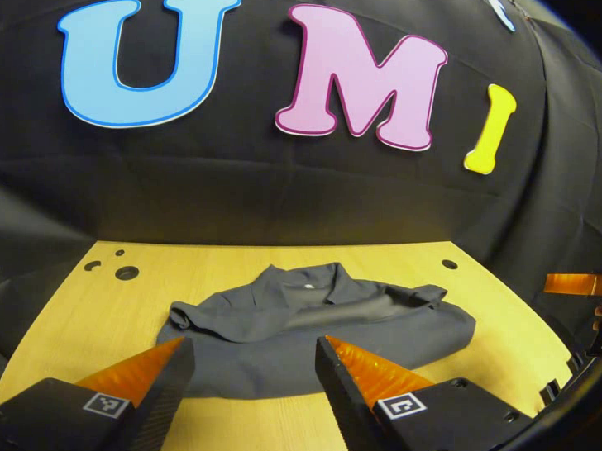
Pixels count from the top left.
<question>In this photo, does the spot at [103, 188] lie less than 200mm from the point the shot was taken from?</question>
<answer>nope</answer>
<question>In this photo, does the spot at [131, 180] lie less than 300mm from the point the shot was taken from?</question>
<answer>nope</answer>
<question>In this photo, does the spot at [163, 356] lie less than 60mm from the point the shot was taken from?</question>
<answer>nope</answer>
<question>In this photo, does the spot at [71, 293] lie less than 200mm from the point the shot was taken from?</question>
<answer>nope</answer>
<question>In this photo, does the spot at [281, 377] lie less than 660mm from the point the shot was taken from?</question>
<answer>yep</answer>
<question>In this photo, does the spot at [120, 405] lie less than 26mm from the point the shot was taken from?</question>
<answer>nope</answer>
